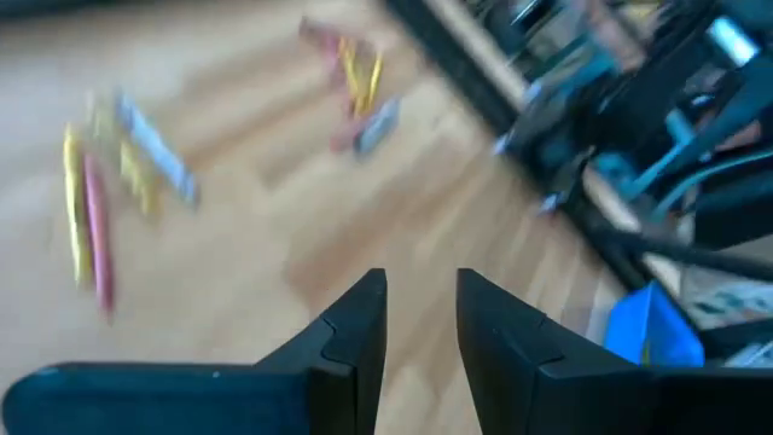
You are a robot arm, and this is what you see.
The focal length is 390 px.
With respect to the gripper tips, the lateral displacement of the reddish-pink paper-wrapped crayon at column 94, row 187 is 193 mm left.
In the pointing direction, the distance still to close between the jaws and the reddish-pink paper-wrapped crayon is 135 mm.
